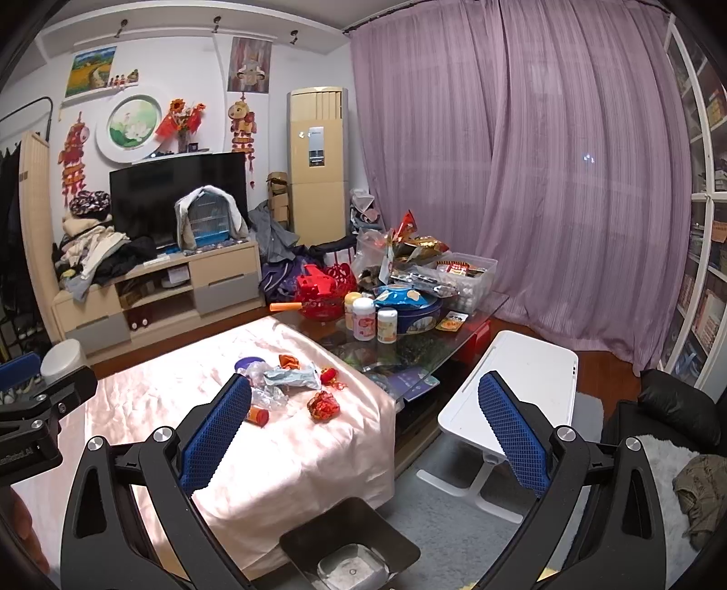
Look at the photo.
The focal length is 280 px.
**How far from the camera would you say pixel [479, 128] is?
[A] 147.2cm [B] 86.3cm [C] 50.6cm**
A

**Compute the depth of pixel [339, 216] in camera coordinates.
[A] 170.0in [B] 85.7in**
B

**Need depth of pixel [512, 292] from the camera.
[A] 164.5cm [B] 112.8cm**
A

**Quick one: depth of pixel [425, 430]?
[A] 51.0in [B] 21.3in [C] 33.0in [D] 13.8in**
C

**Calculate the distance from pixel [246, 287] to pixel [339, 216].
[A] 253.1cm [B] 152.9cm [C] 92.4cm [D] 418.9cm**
C

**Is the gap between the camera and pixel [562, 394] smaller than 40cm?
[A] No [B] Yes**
A

